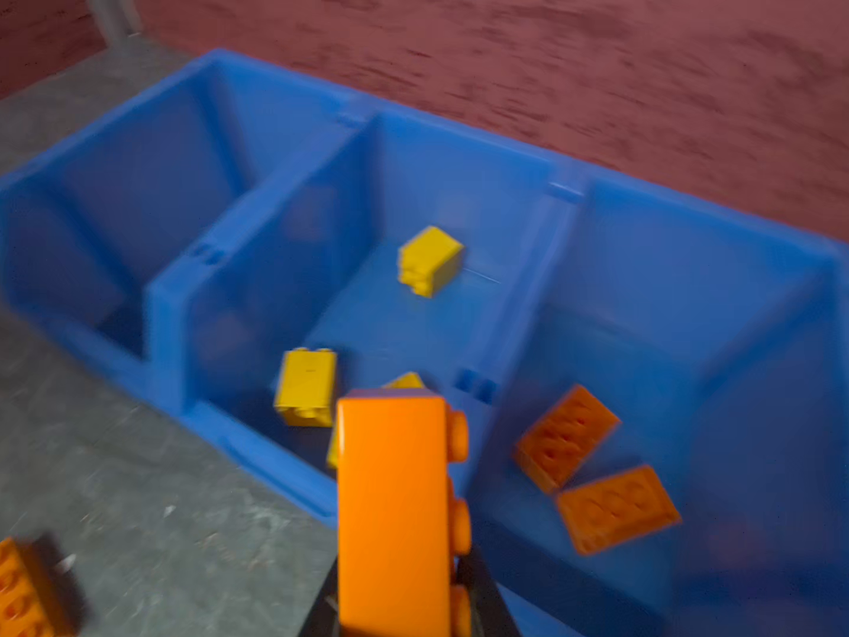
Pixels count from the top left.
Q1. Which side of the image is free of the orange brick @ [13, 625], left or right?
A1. right

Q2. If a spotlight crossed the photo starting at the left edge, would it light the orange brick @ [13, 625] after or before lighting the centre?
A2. before

